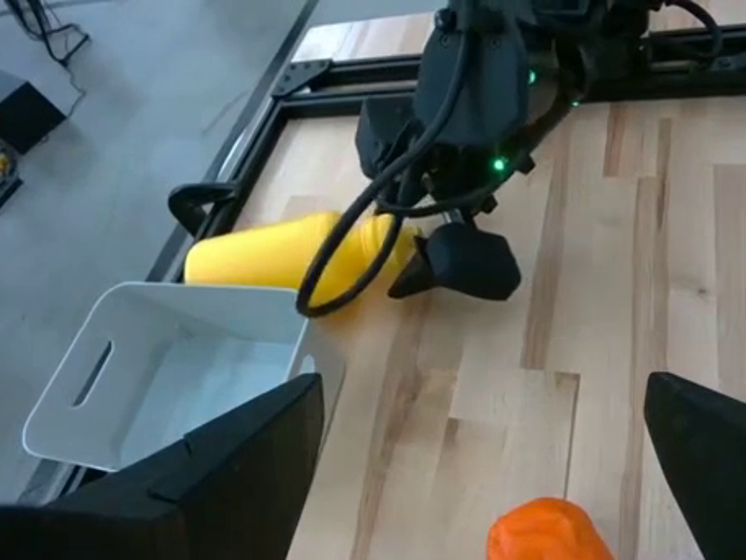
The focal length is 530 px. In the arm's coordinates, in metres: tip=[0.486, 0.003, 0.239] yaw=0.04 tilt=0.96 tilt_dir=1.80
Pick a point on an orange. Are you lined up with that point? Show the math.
Orange: pixel (555, 546)
Spot straight below the gripper: (557, 542)
Gap right in the picture ≈ -0.001 m
Gap up in the picture ≈ -0.002 m
Picture right, in the arm's axes = (cos(yaw), sin(yaw)) = (cos(0.04), sin(0.04)) = (0.999, 0.040)
Picture up, in the arm's axes = (-sin(yaw), cos(yaw)) = (-0.040, 0.999)
Move = gap right × picture right + gap up × picture up = -0.001 × (0.999, 0.040) + (-0.002) × (-0.040, 0.999) = (-0.001, -0.002) m
Target = tip + move = (0.486, 0.003) + (-0.001, -0.002) = (0.485, 0.001) m
Distance to move = √((-0.001)² + (-0.002)²) = 0.002 m
Lined up (within 0.02 m)? 0.002 < 0.02, so yes
